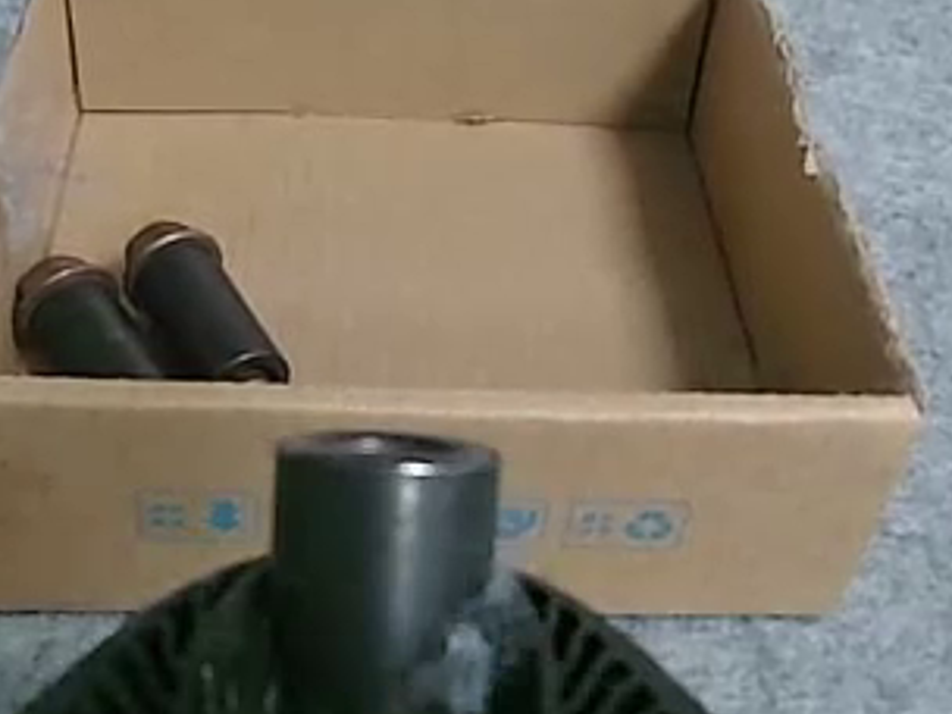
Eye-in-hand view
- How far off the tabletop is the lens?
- 19.7 centimetres
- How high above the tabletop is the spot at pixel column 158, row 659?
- 10.4 centimetres
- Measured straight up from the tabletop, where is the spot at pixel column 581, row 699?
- 10.4 centimetres
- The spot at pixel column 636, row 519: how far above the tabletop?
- 2.7 centimetres
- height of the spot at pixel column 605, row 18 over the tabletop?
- 3.2 centimetres
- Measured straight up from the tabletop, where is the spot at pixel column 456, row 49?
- 2.2 centimetres
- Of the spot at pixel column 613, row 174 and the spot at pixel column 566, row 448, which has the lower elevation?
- the spot at pixel column 613, row 174
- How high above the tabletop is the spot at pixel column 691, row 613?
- 0.0 centimetres
